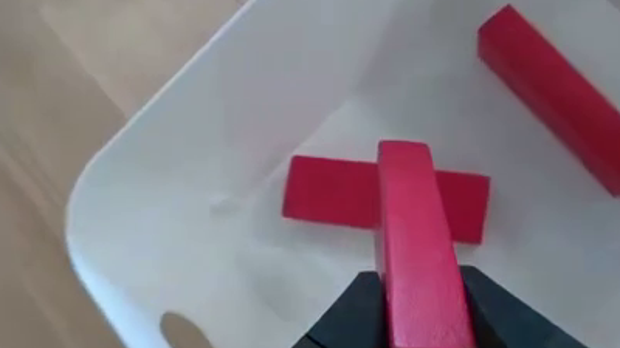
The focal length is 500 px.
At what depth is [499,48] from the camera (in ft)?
0.58

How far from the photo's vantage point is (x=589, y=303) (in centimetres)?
16.8

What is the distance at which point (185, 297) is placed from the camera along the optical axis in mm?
223

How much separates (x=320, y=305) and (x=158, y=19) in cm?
15.5

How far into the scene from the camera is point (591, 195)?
0.17 m

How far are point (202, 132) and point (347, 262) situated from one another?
0.255ft

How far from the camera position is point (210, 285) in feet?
0.72

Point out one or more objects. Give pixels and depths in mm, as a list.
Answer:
- red bar block (420, 259): 96 mm

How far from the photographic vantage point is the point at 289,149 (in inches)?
8.41

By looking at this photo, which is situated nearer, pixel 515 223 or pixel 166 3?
pixel 515 223

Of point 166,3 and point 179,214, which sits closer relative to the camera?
point 179,214

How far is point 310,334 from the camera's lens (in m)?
0.07

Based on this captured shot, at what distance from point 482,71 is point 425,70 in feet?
0.07

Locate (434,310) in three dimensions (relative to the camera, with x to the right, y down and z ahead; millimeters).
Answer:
(21, 23, 82)

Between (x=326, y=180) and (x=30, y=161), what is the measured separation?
158mm

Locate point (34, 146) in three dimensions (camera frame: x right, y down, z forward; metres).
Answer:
(-0.133, -0.013, 0.261)

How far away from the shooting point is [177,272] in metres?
0.23

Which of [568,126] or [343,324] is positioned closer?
[343,324]
